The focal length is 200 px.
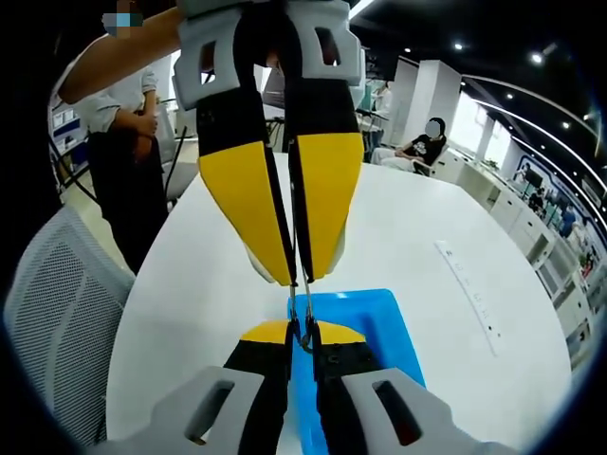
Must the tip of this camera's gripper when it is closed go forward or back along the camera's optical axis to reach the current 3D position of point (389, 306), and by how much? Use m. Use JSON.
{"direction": "forward", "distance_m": 0.080}

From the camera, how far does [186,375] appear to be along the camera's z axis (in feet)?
0.472

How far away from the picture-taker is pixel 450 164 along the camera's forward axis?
8.130 ft

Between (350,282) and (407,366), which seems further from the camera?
(350,282)

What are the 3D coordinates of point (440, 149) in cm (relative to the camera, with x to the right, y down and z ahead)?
(153.0, -93.2, 176.0)

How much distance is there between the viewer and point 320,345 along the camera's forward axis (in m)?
0.079

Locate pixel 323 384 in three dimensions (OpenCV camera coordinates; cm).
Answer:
(0.7, 5.4, 5.6)

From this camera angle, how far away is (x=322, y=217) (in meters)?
0.062

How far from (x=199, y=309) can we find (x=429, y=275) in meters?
0.373

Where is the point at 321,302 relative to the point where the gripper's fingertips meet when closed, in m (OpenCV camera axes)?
(0.012, 0.014, 0.077)

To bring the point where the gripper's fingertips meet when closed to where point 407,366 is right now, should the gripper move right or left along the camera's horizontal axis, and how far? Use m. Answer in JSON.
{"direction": "right", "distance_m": 0.100}

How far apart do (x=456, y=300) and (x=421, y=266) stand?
9.9 cm

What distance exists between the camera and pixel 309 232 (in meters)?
0.063

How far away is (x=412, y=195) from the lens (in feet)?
1.874

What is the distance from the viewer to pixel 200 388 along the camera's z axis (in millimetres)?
43

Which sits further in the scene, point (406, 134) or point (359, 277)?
point (406, 134)

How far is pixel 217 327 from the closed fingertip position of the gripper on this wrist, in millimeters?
140

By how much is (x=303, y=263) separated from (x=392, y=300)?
0.593 feet

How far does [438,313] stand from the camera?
25.0 centimetres

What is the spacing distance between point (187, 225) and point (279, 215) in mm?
336

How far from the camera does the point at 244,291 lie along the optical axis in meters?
0.247

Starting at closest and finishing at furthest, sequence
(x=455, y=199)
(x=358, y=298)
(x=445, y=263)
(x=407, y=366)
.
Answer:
(x=407, y=366) < (x=358, y=298) < (x=445, y=263) < (x=455, y=199)

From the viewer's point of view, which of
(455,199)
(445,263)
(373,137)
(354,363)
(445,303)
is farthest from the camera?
(373,137)

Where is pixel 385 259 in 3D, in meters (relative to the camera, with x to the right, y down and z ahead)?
(0.141, 0.049, 0.332)

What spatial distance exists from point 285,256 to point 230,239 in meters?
0.278

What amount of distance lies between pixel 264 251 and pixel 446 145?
8.348 feet

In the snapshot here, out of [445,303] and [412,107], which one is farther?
[412,107]
